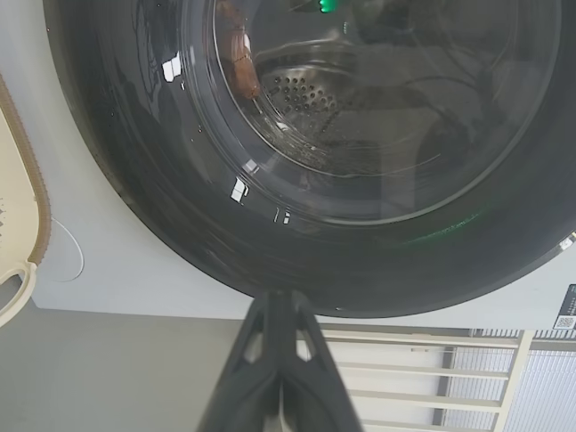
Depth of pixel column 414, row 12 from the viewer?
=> 34.5 centimetres
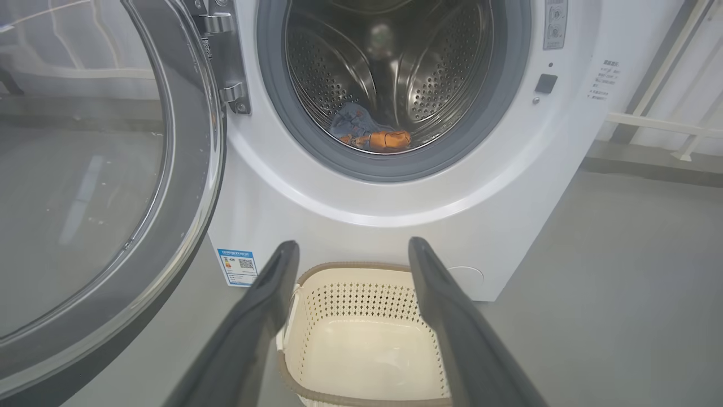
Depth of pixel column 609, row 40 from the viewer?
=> 29.4 centimetres
